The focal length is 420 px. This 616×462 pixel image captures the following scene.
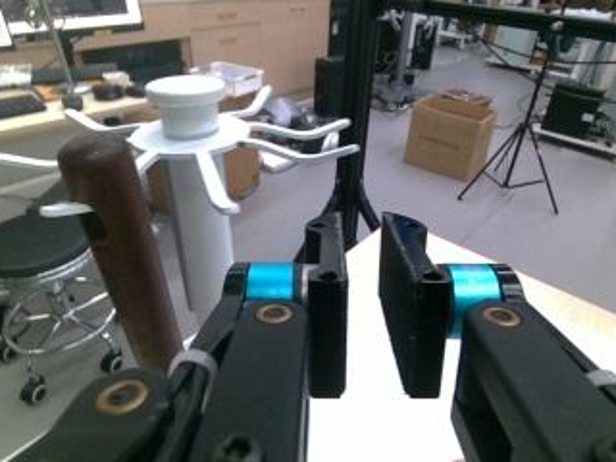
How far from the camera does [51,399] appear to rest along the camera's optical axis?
3.984 ft

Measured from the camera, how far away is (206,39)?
103.14 inches

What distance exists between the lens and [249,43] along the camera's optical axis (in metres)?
2.88

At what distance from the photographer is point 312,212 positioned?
207.6cm

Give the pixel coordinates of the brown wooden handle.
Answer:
(118, 255)

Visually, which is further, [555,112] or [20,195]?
[555,112]

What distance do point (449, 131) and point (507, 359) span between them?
95.65 inches

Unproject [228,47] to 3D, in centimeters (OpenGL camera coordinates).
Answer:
(-52.8, 121.8, -276.3)

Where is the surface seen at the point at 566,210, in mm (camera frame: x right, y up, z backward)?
(1359, 106, -2137)

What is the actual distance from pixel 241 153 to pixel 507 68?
3.76 metres

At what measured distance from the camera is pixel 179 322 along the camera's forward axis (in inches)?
57.93

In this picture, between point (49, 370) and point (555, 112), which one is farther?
point (555, 112)

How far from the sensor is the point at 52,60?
5.718 ft

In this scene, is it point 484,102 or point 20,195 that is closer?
point 20,195

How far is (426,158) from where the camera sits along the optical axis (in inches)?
96.73

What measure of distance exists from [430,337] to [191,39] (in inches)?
111.55

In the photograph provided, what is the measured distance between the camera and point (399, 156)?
2623 millimetres

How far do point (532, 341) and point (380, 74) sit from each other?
3.94m
